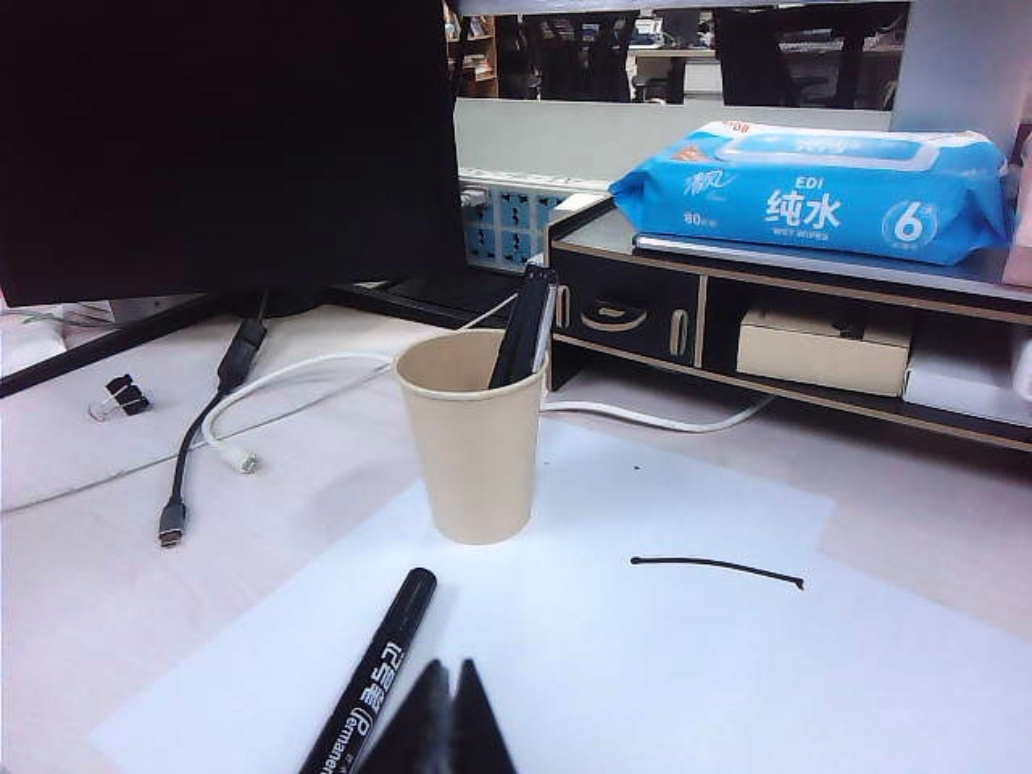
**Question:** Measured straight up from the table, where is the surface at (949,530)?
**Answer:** Around 0.0cm

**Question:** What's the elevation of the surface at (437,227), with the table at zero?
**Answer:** Around 8.7cm

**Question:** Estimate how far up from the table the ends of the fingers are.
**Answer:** Around 17.2cm

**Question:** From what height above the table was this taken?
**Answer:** Around 24.9cm

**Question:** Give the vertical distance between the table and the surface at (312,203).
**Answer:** Around 11.1cm

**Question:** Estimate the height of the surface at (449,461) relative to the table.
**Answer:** Around 5.2cm

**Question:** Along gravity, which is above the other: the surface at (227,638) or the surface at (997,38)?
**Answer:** The surface at (997,38)

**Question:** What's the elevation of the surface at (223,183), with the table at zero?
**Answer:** Around 12.9cm

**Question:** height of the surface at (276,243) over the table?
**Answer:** Around 8.1cm

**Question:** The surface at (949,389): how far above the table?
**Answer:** Around 5.5cm

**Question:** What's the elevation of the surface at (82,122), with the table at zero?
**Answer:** Around 17.6cm

